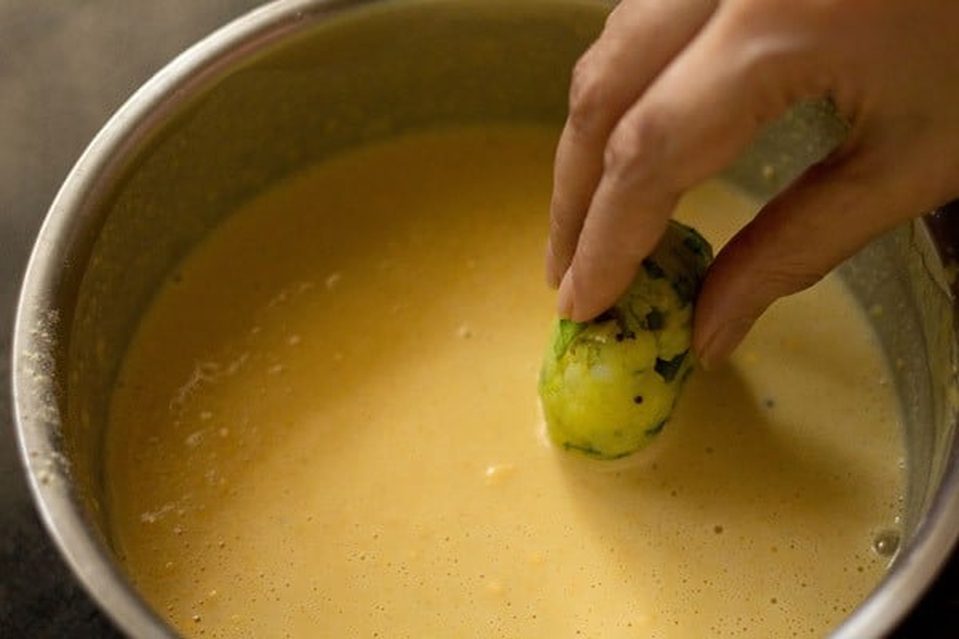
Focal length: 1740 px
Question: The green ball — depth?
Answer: approx. 35.8 centimeters

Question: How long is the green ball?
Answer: approx. 5.2 centimeters

